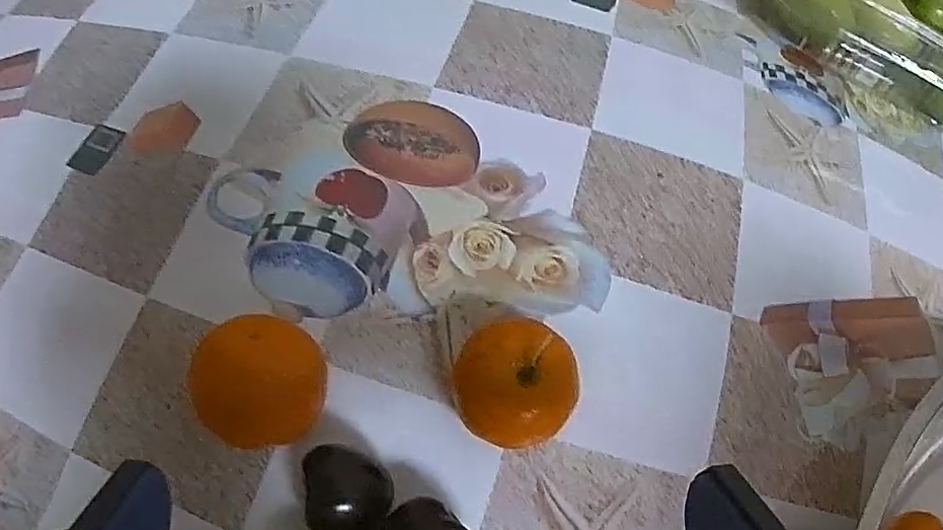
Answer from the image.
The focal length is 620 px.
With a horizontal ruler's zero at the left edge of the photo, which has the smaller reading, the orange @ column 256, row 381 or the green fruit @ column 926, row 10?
The orange.
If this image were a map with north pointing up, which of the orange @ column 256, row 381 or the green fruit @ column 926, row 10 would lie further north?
The green fruit.
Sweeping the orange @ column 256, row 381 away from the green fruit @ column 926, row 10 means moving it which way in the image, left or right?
Left.
